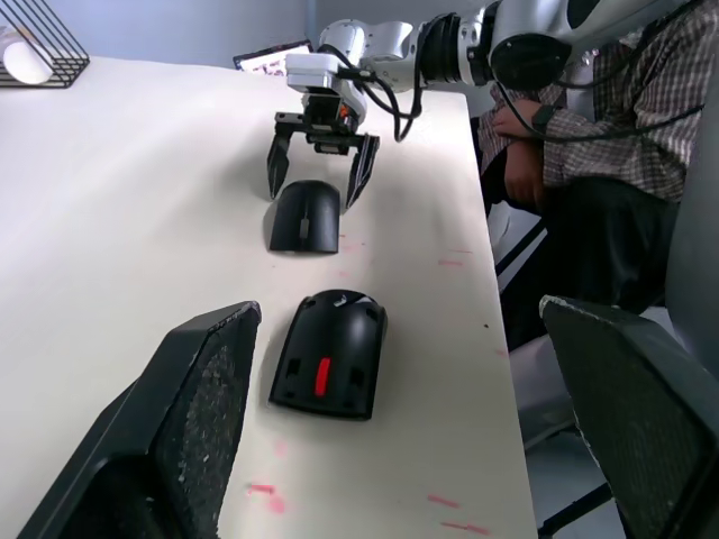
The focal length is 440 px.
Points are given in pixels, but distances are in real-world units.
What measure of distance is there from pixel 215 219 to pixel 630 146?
72.0 cm

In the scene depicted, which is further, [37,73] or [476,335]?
[37,73]

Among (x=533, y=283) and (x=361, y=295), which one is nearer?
(x=361, y=295)

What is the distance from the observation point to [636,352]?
0.069 metres

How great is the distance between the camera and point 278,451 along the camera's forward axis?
224 millimetres

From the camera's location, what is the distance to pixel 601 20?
0.325 meters

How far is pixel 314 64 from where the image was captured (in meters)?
0.370

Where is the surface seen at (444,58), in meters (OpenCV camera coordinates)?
(0.080, -0.197, 0.412)

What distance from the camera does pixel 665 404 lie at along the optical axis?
0.207 ft

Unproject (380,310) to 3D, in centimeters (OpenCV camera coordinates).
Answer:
(1.4, 2.8, 28.9)

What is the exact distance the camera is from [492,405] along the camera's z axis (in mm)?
259

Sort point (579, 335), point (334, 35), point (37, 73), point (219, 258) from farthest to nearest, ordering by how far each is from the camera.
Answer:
1. point (37, 73)
2. point (334, 35)
3. point (219, 258)
4. point (579, 335)

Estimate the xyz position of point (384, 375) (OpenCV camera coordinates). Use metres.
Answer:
(0.016, 0.065, 0.269)

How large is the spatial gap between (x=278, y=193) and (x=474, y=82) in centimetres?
21.8

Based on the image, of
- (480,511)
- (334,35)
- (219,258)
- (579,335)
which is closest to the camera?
(579,335)

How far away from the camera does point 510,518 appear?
0.210 meters

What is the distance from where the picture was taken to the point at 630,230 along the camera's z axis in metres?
0.750

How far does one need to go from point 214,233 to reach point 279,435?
19.8cm

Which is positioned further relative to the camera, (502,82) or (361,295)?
(502,82)

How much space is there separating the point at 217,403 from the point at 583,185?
0.842 metres

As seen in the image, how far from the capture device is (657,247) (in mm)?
749

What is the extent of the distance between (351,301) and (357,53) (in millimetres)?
279

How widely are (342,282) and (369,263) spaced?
3.3 centimetres
